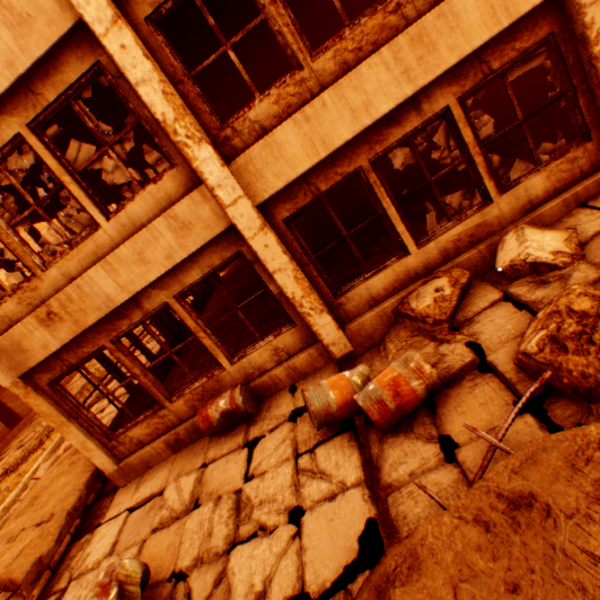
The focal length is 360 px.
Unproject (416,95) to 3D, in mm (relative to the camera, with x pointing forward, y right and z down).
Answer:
(4884, 1562, -2754)

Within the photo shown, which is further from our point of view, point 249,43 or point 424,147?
point 424,147

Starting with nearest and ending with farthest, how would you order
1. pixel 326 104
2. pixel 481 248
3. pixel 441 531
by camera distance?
pixel 441 531 < pixel 326 104 < pixel 481 248

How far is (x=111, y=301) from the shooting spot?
561 cm

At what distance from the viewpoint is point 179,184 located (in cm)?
515

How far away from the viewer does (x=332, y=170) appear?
5.18m

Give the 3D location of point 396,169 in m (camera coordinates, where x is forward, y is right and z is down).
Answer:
(12.40, 3.28, -4.46)

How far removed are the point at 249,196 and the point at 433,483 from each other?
4142mm

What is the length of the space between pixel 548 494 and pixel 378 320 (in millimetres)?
4198

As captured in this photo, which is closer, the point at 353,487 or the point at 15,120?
the point at 353,487

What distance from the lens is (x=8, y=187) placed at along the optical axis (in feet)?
25.6

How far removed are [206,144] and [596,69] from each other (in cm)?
511

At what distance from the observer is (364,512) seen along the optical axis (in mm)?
3553

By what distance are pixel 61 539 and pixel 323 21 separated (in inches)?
555

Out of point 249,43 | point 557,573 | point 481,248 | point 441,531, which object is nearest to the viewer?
point 557,573

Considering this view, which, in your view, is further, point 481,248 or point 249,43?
point 249,43

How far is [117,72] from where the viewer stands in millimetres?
4627

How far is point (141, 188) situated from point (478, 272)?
5265mm

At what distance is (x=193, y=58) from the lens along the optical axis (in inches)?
321

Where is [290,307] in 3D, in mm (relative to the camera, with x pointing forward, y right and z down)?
(5908, -165, 117)

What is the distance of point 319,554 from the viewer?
11.3ft

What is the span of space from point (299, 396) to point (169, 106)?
453 centimetres

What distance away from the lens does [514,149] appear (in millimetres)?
8108
